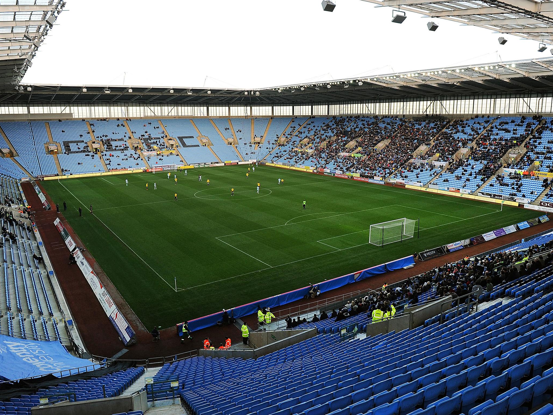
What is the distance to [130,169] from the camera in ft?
241

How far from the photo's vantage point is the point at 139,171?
73.4 m

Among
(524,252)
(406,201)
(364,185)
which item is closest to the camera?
(524,252)

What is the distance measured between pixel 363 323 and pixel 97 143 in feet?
236

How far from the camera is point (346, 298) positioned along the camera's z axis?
2263 centimetres

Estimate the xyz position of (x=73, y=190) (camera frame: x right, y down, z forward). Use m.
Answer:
(-26.49, -2.24, 54.42)

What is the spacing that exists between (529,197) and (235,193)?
32071 mm

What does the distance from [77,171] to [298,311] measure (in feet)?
195

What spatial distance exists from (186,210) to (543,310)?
3477 centimetres

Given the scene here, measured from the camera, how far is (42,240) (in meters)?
32.7

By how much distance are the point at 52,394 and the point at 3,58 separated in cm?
2497

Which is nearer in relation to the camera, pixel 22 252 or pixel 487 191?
pixel 22 252

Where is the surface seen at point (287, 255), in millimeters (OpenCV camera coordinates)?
(734, 3311, 28688)

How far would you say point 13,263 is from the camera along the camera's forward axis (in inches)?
946

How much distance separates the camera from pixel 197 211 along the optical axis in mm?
41245

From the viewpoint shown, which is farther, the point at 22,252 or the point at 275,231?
the point at 275,231

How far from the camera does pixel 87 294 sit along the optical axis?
2310 centimetres

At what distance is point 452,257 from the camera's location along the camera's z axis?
28195 millimetres

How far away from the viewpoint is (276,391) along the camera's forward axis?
995cm

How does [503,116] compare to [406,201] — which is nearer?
[406,201]

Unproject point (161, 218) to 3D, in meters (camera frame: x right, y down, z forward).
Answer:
(-10.67, 0.99, 38.87)

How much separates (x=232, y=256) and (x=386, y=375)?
20.3 meters

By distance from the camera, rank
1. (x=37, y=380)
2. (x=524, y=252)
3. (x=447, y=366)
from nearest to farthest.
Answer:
(x=447, y=366)
(x=37, y=380)
(x=524, y=252)
